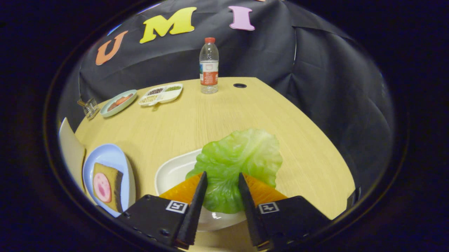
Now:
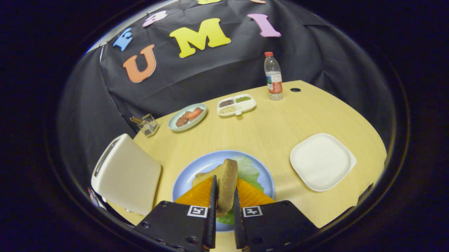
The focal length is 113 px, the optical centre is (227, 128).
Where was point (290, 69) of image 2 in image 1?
[252, 66]
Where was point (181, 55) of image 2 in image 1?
[141, 41]
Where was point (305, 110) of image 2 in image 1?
[233, 108]
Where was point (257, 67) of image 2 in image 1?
hidden
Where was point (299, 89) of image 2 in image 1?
[245, 86]
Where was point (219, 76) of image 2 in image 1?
[166, 63]
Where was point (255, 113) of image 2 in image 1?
[173, 105]
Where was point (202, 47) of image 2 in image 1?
[162, 34]
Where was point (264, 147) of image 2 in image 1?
[149, 147]
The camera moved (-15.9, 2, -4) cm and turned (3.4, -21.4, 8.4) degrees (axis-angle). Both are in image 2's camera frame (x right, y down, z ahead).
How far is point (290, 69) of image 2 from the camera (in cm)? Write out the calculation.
In image 1: (252, 66)
Lens distortion: too large to triangulate
Depth by eye ~ 63.0 cm
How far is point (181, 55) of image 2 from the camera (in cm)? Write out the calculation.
In image 1: (141, 41)
Lens distortion: too large to triangulate
Depth by eye ~ 54.4 cm
